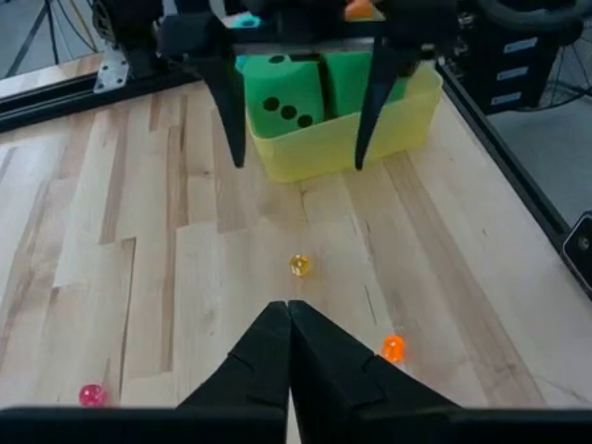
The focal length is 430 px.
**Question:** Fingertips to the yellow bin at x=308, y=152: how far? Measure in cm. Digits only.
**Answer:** 32.8

